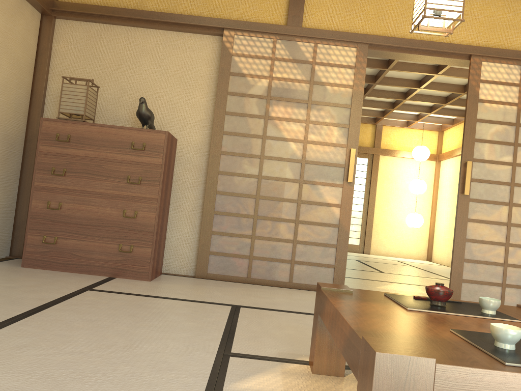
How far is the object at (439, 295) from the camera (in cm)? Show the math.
Edges: (426, 292), (453, 292)
Actual size ~ 10.3 cm
Size in the image = 453 - 426 = 27 px
Focal length ~ 450 px
Distance from the camera = focal length * actual size / size in the image = 450 * 10.3 / 27 = 171.7 cm
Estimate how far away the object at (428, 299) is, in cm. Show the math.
Edges: (413, 297), (461, 301)
Actual size ~ 19.6 cm
Size in the image = sqrt((461 - 413)**2 + (301 - 297)**2) = 48 px
Distance from the camera = focal length * actual size / size in the image = 450 * 19.6 / 48 = 183.8 cm
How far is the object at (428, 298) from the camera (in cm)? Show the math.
Edges: (413, 297), (461, 301)
Actual size ~ 19.7 cm
Size in the image = sqrt((461 - 413)**2 + (301 - 297)**2) = 48 px
Distance from the camera = focal length * actual size / size in the image = 450 * 19.7 / 48 = 184.7 cm
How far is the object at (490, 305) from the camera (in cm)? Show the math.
Edges: (478, 302), (501, 302)
Actual size ~ 8.2 cm
Size in the image = 501 - 478 = 23 px
Distance from the camera = focal length * actual size / size in the image = 450 * 8.2 / 23 = 160.4 cm
